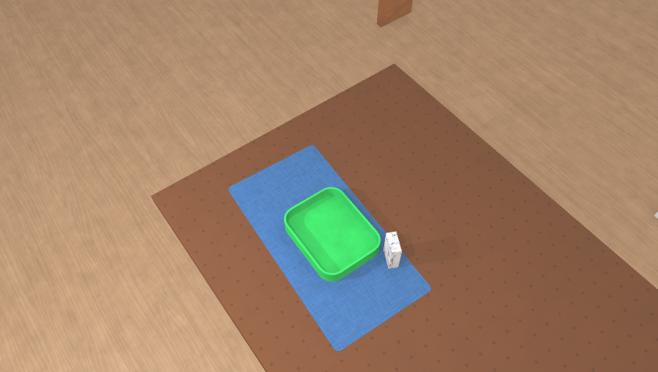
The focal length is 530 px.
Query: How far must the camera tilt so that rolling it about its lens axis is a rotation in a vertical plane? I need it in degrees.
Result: 56 degrees
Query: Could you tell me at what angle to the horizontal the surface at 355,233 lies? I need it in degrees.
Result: 0 degrees
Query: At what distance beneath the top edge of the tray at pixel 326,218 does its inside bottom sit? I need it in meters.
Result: 0.03 m
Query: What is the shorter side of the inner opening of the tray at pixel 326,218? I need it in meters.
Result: 0.14 m
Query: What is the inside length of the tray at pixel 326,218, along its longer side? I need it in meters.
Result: 0.18 m
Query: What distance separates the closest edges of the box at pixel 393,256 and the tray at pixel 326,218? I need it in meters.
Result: 0.01 m
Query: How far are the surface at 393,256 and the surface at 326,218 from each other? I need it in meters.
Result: 0.19 m
